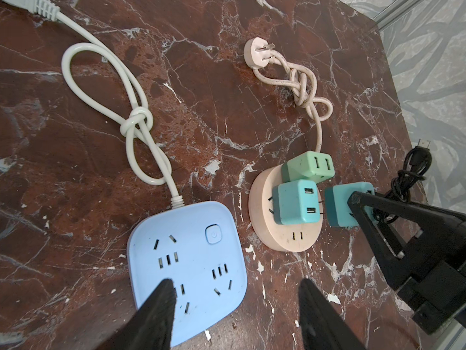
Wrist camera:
Could you tell me how far apart the light green cube at pixel (306, 169) and the blue power strip at pixel (188, 266) really are (centimetres)? No need to be exact. Reply in plain English. Around 15cm.
Estimate how far the teal plug cube at pixel (340, 208) lies from the round pink socket at pixel (285, 231) in the physical scene. Answer in centimetres. No need to be exact. Reply in plain English. Straight line: 6cm.
Report the depth value at the light green cube at pixel (306, 169). Answer in centimetres. No need to be exact. Reply in plain English. Around 23cm.
